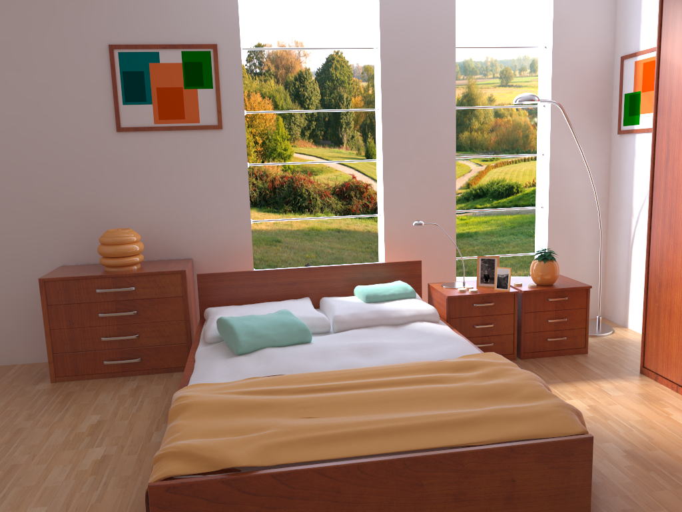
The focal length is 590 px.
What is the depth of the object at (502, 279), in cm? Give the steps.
Edges: (503, 267), (502, 289)
Real size ~ 13.1 cm
Apparent size = sqrt((503 - 502)**2 + (289 - 267)**2) = 22 px
Depth = focal length * real size / apparent size = 590 * 13.1 / 22 = 351.3 cm
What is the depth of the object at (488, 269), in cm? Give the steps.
Edges: (488, 255), (487, 287)
Real size ~ 19.1 cm
Apparent size = sqrt((488 - 487)**2 + (287 - 255)**2) = 32 px
Depth = focal length * real size / apparent size = 590 * 19.1 / 32 = 352.2 cm
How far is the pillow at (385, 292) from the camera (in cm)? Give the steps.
Edges: (354, 295), (413, 288)
Real size ~ 35.9 cm
Apparent size = sqrt((413 - 354)**2 + (295 - 288)**2) = 59 px
Depth = focal length * real size / apparent size = 590 * 35.9 / 59 = 359.0 cm
